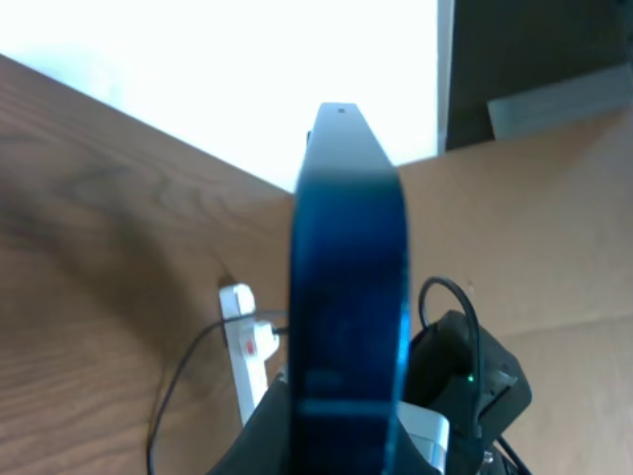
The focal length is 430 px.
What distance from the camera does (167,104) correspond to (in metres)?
0.500

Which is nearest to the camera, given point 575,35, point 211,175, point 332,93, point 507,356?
point 507,356

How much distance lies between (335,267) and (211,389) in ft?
1.781

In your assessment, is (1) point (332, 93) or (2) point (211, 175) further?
(2) point (211, 175)

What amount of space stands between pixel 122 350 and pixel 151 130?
0.902 ft

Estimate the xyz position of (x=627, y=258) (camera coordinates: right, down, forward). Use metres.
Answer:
(0.614, 0.041, 0.826)

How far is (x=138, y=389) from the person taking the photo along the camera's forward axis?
421mm

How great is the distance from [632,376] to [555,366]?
5.43 inches

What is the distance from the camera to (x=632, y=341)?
816 mm

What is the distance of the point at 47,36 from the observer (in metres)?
0.346

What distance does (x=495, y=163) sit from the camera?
906 millimetres

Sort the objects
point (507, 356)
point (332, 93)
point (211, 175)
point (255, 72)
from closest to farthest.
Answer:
point (507, 356) → point (255, 72) → point (332, 93) → point (211, 175)

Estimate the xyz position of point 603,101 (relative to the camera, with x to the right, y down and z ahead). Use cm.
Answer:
(59.4, -28.2, 86.6)

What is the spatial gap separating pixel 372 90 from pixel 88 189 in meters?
0.363

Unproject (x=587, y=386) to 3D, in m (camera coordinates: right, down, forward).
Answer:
(0.540, 0.298, 0.835)

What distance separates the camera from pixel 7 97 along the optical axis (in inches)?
13.84

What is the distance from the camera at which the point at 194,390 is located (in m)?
0.508

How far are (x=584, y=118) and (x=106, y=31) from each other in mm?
880

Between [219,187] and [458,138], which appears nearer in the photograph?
[219,187]

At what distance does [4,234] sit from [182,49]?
0.215 meters

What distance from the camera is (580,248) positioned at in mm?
851

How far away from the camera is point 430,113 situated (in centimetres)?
69.8

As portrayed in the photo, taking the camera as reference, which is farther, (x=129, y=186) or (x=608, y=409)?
(x=608, y=409)
